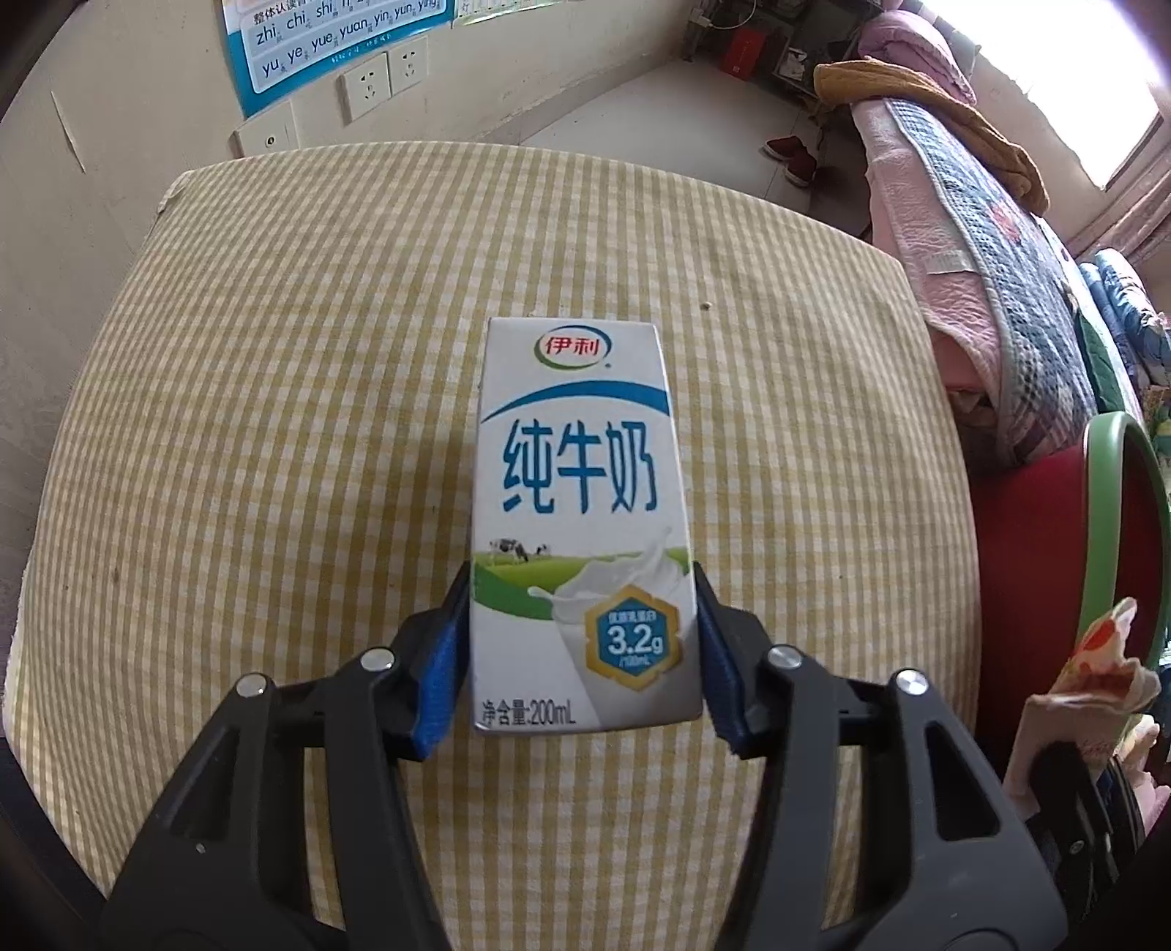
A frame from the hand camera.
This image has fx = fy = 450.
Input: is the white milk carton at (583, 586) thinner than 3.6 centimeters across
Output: No.
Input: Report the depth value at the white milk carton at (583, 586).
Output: Close to 9.7 centimeters.
